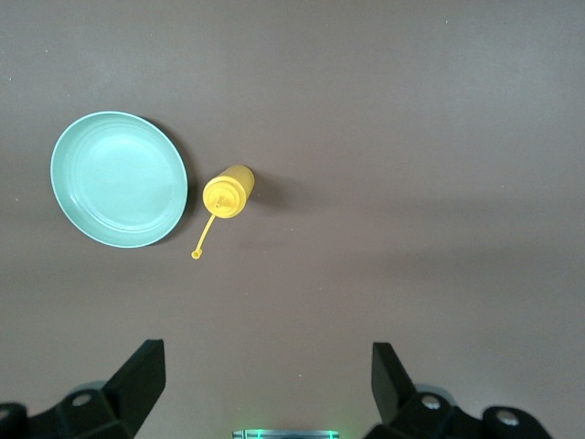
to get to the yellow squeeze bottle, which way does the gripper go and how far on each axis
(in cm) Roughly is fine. 6cm left, 6cm up, 22cm forward
